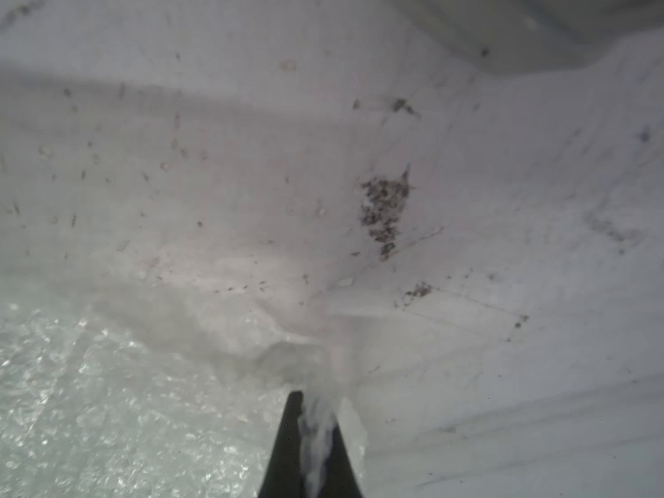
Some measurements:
> In this picture, how far from the camera is the wrap located at (42, 392)?
A. 118 mm
B. 64 mm
A. 118 mm
> Depth estimate for the spot at (268, 96), please.
A. 200 mm
B. 317 mm
C. 126 mm
D. 80 mm
D. 80 mm
> distance from camera to the spot at (231, 274)?
A. 152 mm
B. 104 mm
B. 104 mm
> 40 mm — is the spot at (155, 77) closer than that to the camera?
A. No
B. Yes
A. No
> How far away does the spot at (155, 306) sit from the point where this was shot?
A. 177 mm
B. 65 mm
C. 39 mm
D. 107 mm
D. 107 mm
> Depth of the spot at (224, 151) from the viewer?
A. 85 mm
B. 41 mm
C. 176 mm
A. 85 mm
> How much distance separates the camera from the spot at (255, 351)?
A. 367 mm
B. 210 mm
C. 120 mm
C. 120 mm
